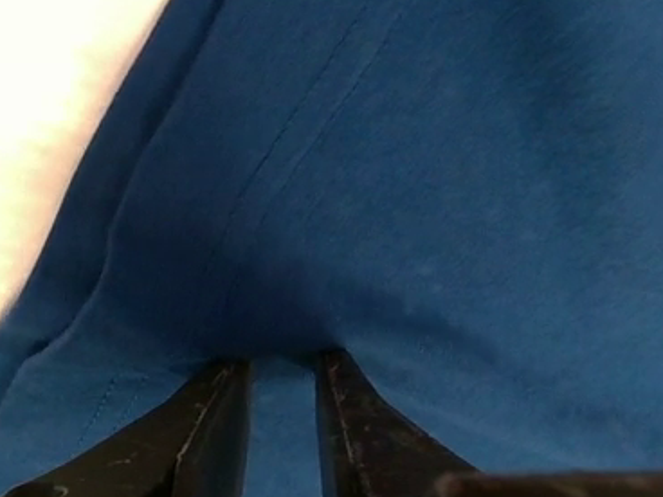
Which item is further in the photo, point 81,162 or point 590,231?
point 590,231

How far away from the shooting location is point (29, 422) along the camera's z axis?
0.471 feet

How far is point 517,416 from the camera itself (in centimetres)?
16.2

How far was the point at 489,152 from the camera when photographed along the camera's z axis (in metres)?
0.126

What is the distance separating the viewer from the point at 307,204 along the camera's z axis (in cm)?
12.5

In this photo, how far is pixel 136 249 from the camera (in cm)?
12.4

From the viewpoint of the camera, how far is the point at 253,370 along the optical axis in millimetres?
143

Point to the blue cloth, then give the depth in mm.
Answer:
[499,103], 122 mm

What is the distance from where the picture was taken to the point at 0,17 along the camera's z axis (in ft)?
0.336

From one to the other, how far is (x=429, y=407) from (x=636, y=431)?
0.056m

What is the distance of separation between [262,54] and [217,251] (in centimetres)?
3.6

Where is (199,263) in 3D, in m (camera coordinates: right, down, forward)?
(-0.024, 0.003, 0.127)

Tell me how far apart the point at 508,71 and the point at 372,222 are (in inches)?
1.36

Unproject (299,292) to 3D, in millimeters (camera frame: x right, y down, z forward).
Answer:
(-6, 8, 134)

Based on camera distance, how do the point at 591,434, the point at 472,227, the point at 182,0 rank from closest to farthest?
the point at 182,0 < the point at 472,227 < the point at 591,434

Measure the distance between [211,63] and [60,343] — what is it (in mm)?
62

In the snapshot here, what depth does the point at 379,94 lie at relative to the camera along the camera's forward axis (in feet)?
0.386

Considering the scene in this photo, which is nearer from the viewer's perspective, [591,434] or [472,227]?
[472,227]
